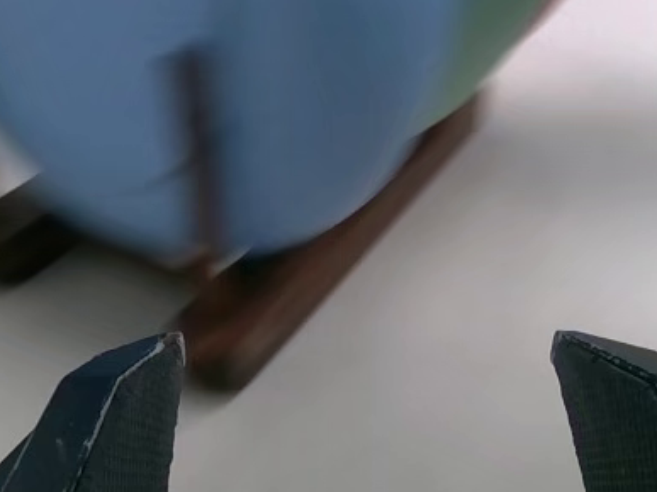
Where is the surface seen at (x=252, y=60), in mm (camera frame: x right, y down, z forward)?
(-14, -34, 124)

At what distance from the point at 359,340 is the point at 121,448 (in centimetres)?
12.5

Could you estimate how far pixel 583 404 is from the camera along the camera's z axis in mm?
94

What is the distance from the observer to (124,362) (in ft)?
0.28

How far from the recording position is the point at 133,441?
77mm

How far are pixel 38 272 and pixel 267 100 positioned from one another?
0.12 m

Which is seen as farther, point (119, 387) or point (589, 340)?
point (589, 340)

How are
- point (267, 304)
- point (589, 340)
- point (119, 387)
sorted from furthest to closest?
point (267, 304) → point (589, 340) → point (119, 387)

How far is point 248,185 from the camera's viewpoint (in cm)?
14.5

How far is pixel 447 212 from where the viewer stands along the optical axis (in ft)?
0.81

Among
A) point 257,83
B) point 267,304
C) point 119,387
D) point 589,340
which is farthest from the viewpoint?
point 267,304

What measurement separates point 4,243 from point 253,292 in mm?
79

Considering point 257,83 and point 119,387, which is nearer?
point 119,387

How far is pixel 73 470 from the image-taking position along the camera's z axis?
6.2cm

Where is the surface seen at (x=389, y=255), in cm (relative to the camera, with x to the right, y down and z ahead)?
(2.0, 0.3, 22.5)

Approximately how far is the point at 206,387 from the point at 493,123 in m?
0.18

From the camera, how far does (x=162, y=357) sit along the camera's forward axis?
9.4cm

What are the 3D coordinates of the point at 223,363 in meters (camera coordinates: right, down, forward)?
(-0.026, 0.029, 0.163)

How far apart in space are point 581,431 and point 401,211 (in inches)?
5.95

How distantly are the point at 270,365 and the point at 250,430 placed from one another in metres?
0.02

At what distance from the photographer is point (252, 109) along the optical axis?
131mm

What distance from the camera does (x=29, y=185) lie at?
0.21 meters
